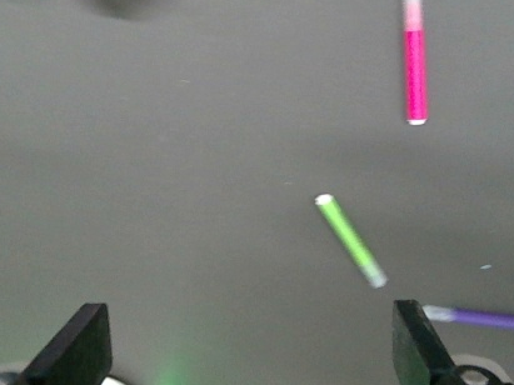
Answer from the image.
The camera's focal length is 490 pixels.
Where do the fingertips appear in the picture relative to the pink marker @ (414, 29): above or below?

Below.

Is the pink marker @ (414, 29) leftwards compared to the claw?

No.

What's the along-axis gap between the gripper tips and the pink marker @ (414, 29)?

13.1 in.

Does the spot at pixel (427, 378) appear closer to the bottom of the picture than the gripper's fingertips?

Yes.

